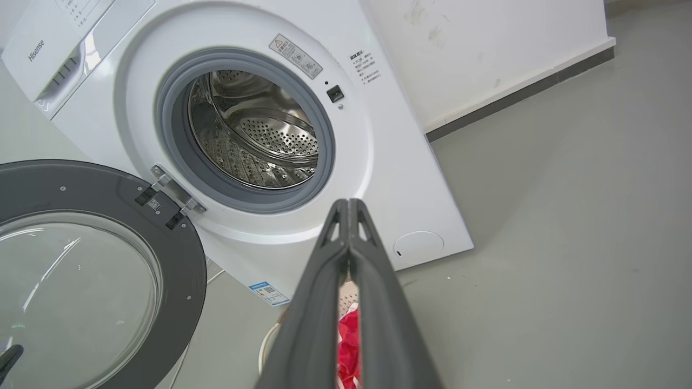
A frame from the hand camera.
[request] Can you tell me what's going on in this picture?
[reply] A gripper points toward a white washing machine standing by a wall on a grey floor, with a container holding something red partly hidden behind the gripper.
[request] Please tell me the depth of point x=152, y=269 as seen from the camera. I need it in centimeters.
[reply] Around 51.5 cm
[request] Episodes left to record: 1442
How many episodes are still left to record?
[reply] 1442 episodes
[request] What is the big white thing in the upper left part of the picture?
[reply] A front-loading washing machine
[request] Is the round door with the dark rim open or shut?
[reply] Open
[request] Which object has the greater depth, point x=606, y=97 or the door at pixel x=173, y=227?
[reply] Point x=606, y=97
